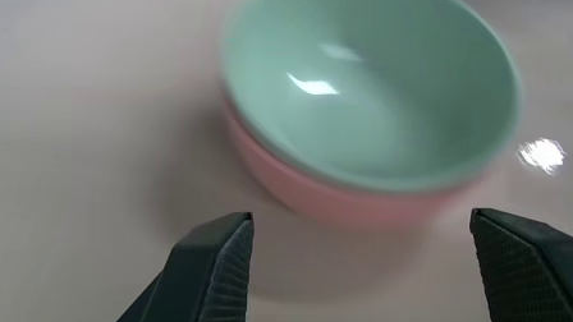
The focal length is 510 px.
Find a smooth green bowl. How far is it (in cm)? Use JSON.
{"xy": [375, 84], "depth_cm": 28.5}
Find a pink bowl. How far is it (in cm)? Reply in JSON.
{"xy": [307, 194], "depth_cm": 20.0}
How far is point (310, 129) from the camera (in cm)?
27.6
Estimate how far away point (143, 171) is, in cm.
24.8
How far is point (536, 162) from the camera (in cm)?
29.3
